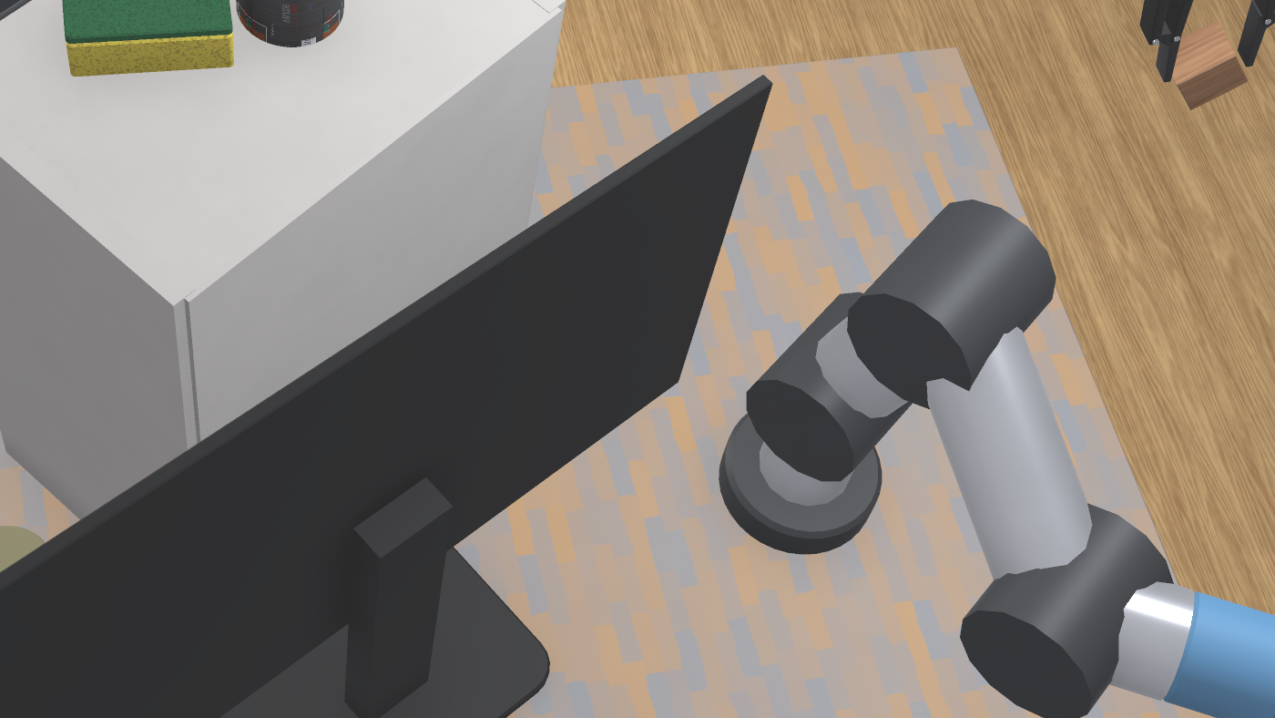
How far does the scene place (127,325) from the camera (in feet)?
3.648

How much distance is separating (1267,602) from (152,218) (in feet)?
6.189

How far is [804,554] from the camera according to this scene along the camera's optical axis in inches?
59.29

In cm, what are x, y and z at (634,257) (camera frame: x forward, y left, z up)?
(117.1, 0.2, 6.0)

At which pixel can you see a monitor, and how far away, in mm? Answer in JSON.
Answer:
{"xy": [377, 479], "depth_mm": 1134}

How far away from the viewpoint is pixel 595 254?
1124mm

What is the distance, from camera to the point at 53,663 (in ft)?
3.282

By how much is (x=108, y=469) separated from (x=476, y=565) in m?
0.290

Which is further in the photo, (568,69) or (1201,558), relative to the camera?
(568,69)

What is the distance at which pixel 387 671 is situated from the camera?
131.9 cm

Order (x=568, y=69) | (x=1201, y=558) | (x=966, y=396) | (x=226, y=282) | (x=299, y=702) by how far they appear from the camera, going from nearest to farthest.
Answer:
(x=226, y=282) < (x=966, y=396) < (x=299, y=702) < (x=1201, y=558) < (x=568, y=69)

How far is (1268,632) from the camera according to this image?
1202mm

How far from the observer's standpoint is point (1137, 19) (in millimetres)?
3085

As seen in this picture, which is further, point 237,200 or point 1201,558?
point 1201,558

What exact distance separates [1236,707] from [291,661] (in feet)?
1.923

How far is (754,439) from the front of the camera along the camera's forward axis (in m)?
1.517

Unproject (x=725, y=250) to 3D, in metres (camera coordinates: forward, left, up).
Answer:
(1.650, -0.073, 0.091)

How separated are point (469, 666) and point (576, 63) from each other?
62.98 inches
